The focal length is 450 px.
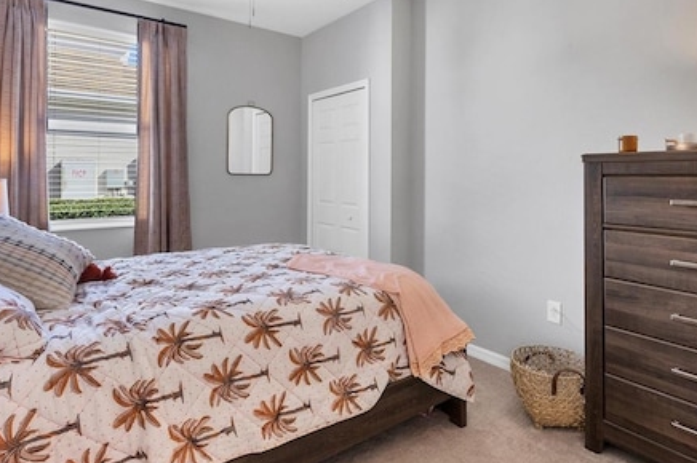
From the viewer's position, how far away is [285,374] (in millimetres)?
1687

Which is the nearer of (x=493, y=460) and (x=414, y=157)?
(x=493, y=460)

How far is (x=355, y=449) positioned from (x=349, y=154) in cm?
255

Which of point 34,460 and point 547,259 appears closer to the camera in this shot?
point 34,460

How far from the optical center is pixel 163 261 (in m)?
2.62

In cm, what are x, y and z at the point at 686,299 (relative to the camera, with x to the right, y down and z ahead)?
(128, 25, 167)

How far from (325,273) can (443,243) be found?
1.47 meters

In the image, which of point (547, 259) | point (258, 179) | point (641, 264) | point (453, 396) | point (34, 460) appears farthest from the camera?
point (258, 179)

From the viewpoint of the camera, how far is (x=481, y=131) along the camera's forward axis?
3041 millimetres

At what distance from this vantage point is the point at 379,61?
11.8 ft

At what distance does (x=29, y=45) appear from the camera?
318 cm

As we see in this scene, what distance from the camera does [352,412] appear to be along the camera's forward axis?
1.84 meters

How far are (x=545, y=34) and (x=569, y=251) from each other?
4.36ft

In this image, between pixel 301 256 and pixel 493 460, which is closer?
pixel 493 460

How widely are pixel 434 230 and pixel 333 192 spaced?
1.18 metres

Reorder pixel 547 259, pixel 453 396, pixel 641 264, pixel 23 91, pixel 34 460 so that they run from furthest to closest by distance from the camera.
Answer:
pixel 23 91 > pixel 547 259 > pixel 453 396 > pixel 641 264 > pixel 34 460

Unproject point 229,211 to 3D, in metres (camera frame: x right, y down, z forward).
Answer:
(-1.12, -0.20, 4.27)

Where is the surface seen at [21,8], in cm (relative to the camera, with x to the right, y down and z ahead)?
(-230, -158, 313)

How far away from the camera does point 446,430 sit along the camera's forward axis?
2.23 m

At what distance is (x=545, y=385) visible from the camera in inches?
85.9

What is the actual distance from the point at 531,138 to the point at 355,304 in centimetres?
165

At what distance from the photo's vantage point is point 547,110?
8.66ft

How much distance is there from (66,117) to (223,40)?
4.81 ft
